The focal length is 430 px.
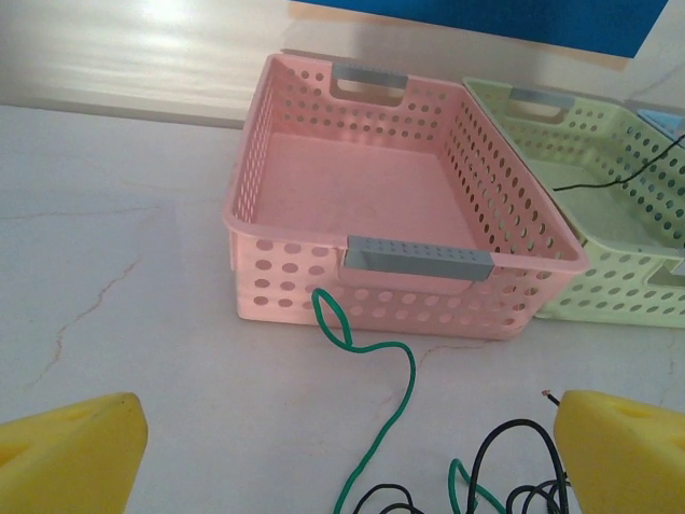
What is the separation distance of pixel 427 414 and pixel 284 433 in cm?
8.2

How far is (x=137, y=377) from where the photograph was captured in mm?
230

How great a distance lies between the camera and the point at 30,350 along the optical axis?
0.230 metres

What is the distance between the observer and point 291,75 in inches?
16.85

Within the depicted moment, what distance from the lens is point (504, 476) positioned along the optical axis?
0.222 m

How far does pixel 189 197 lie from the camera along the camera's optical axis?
0.356 m

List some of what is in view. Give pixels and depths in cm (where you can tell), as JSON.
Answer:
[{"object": "green cable", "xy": [411, 374]}, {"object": "pink basket", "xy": [278, 266], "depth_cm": 22.7}]

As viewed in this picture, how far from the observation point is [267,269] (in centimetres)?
23.0

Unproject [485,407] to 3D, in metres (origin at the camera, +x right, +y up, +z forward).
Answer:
(0.085, -0.090, 0.252)

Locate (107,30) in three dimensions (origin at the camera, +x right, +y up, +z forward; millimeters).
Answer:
(-236, 227, 419)

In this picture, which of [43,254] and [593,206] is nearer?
[43,254]

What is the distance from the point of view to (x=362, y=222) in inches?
14.40

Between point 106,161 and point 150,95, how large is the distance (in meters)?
0.129

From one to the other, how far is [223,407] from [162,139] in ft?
0.987

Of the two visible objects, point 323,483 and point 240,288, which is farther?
point 240,288

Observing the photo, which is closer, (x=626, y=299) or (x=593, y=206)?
(x=626, y=299)

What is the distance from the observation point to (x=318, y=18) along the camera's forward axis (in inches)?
17.10

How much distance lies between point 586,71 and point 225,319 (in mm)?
509
